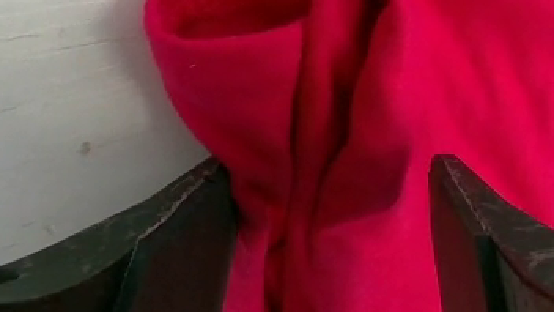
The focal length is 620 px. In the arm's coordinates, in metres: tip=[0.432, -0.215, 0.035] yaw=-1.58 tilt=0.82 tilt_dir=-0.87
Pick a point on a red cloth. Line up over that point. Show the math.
Red cloth: pixel (387, 24)
Spot straight below the gripper: (331, 167)
Error right in the picture ≈ 0.003 m
Error up in the picture ≈ 0.039 m
Picture right, in the arm's axes = (cos(yaw), sin(yaw)) = (cos(-1.58), sin(-1.58)) = (-0.009, -1.000)
Picture up, in the arm's axes = (-sin(yaw), cos(yaw)) = (1.000, -0.009)
Move = error right × picture right + error up × picture up = 0.003 × (-0.009, -1.000) + 0.039 × (1.000, -0.009) = (0.039, -0.003) m
Target = tip + move = (0.432, -0.215) + (0.039, -0.003) = (0.471, -0.218) m
Length of the move = √(0.039² + (-0.003)²) = 0.039 m
Lined up before moving (within 0.02 m)? 0.039 ≥ 0.02, so no
